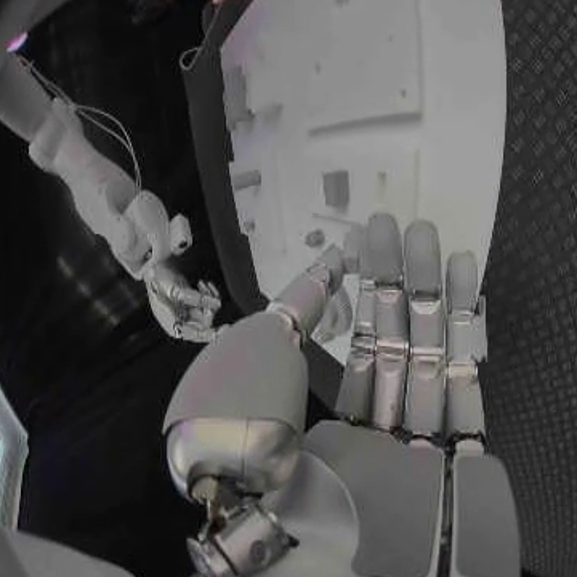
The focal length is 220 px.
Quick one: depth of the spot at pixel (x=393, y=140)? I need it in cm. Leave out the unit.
12.4
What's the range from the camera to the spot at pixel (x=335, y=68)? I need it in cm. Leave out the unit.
13.3
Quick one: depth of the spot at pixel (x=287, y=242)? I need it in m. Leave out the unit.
0.288
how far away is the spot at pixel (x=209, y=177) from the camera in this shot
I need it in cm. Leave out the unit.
54.0
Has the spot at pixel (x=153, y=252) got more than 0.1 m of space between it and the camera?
yes
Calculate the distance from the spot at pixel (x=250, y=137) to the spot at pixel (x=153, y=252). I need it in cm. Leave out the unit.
21.6
